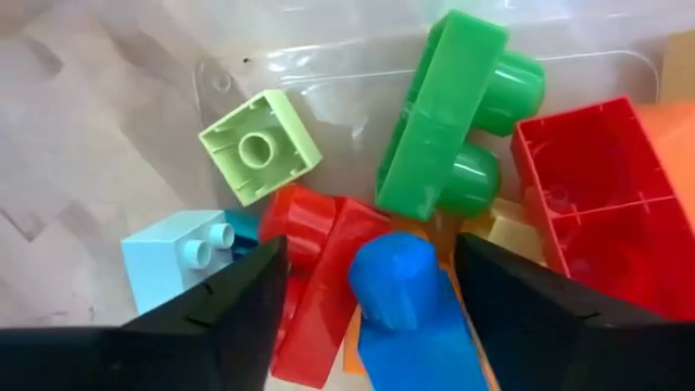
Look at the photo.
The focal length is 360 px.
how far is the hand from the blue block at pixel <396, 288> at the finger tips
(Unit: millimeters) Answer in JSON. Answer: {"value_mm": 14}
